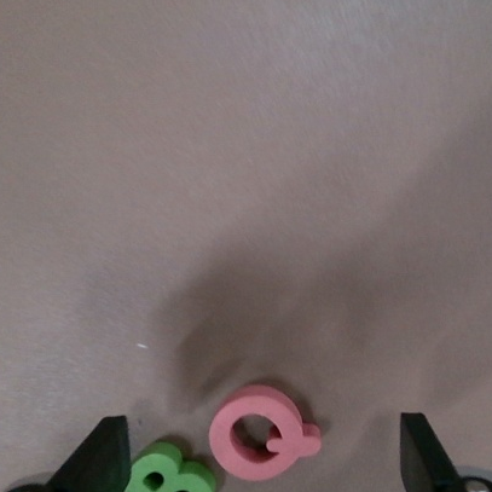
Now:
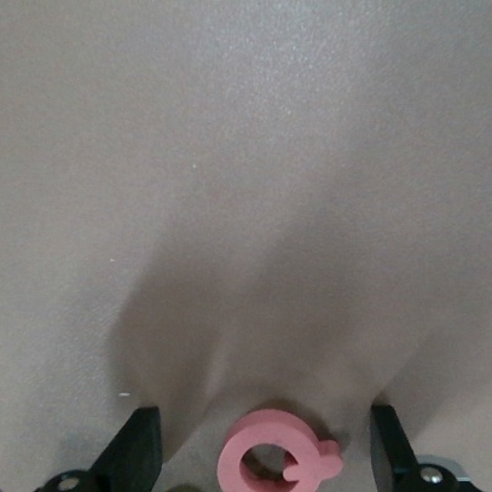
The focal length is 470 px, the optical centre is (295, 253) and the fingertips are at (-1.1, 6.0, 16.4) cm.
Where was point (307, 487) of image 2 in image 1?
[285, 460]
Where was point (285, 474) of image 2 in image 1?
[268, 445]
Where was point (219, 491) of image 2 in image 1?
[207, 448]
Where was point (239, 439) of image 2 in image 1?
[233, 407]
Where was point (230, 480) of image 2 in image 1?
[219, 441]
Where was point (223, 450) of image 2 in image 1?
[216, 414]
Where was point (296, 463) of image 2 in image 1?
[280, 437]
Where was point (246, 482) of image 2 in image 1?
[232, 445]
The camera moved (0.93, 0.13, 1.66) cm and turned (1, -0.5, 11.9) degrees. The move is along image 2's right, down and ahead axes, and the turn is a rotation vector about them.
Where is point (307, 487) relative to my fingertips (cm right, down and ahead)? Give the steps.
Same point in image 1: (285, 460)
Lens distortion: small
Corrected for the turn = (285, 460) rotated by (-1, 0.5, -11.9) degrees = (333, 467)
Disparity in x = 333 − 307 = 26 px
Pixels from centre = 333 − 295 = 38 px
Depth = (focal length × move right − pixels from centre × move ahead) ÷ disparity = (470 × 0.93 − 38 × 1.66) ÷ 26 = (437.1 − 63.08) ÷ 26 = 374.02 ÷ 26 = 14.4 cm
Right of the camera = (x − centre x) × depth ÷ focal length = (307 − 295) × 14.4 ÷ 470 = 0.4 cm
Down from the camera = (y − centre y) × depth ÷ focal length = (487 − 253) × 14.4 ÷ 470 = 7.2 cm
Offset = (right, down, depth) − fingertips = (0.4, 7.2, 14.4) − (-1.1, 6.0, 16.4) = (1.5, 1.2, -2.0) cm
Between the fingers? maybe
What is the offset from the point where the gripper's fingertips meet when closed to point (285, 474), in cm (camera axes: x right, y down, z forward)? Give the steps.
Same point in image 1: (268, 445)
Lens distortion: small
Corrected for the turn = (268, 445) rotated by (-1, 0.5, -11.9) degrees = (313, 456)
Disparity in x = 313 − 285 = 28 px
Pixels from centre = 313 − 295 = 18 px
Depth = (focal length × move right − pixels from centre × move ahead) ÷ disparity = (470 × 0.93 − 18 × 1.66) ÷ 28 = (437.1 − 29.88) ÷ 28 = 407.22 ÷ 28 = 14.5 cm
Right of the camera = (x − centre x) × depth ÷ focal length = (285 − 295) × 14.5 ÷ 470 = -0.3 cm
Down from the camera = (y − centre y) × depth ÷ focal length = (474 − 253) × 14.5 ÷ 470 = 6.8 cm
Offset = (right, down, depth) − fingertips = (-0.3, 6.8, 14.5) − (-1.1, 6.0, 16.4) = (0.8, 0.8, -1.9) cm
Between the fingers? yes
